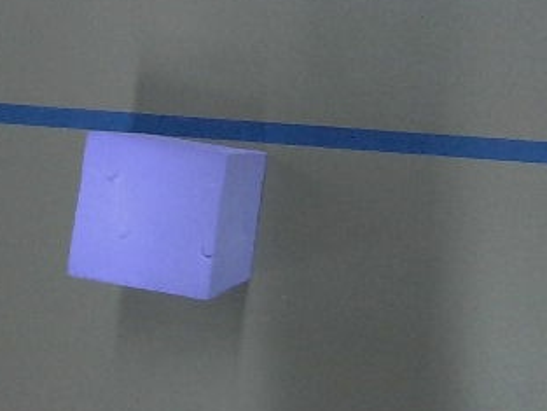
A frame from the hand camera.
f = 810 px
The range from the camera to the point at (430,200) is 37.1 cm.
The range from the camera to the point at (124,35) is 40.4 cm.
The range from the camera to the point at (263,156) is 38.4 cm.
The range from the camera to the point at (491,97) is 36.2 cm.
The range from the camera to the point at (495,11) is 36.0 cm.
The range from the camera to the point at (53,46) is 41.4 cm.
